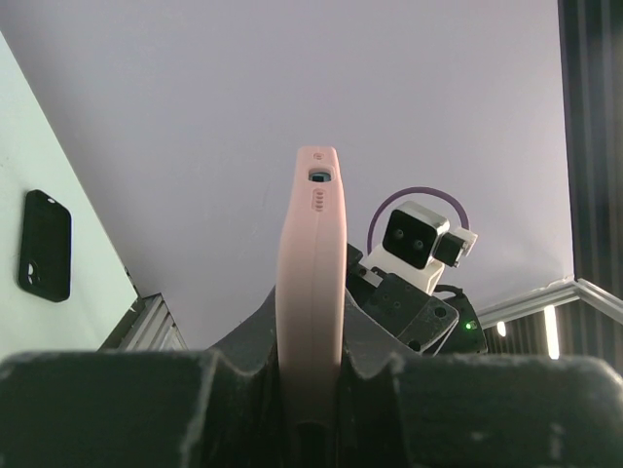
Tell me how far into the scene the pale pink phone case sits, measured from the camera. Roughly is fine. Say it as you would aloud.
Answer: seventy-six millimetres
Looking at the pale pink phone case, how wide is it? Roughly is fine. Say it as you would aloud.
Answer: thirteen millimetres
